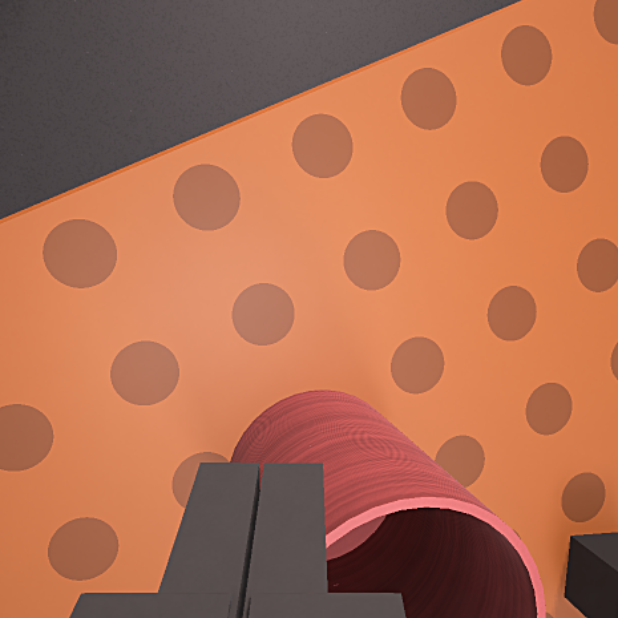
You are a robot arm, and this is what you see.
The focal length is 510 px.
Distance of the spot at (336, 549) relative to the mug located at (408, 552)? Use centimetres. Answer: 4.1
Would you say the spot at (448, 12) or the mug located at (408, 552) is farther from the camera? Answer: spot at (448, 12)
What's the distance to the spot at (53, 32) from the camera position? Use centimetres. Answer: 101.9
